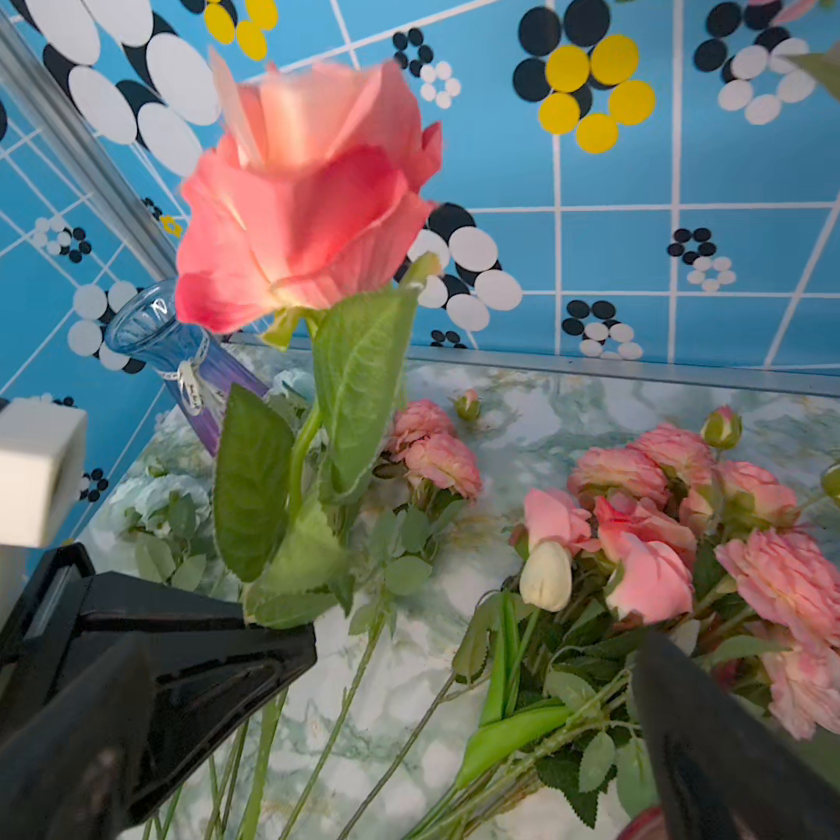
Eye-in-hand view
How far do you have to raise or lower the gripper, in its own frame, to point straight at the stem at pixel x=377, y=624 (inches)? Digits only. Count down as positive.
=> 12.1
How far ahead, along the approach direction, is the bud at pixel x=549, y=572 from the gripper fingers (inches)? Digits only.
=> 8.2
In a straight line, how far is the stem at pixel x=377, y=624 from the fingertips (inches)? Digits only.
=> 15.7
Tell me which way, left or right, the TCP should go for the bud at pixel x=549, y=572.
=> right
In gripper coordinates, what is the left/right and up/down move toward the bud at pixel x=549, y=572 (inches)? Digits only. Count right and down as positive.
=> [4.7, 7.8]
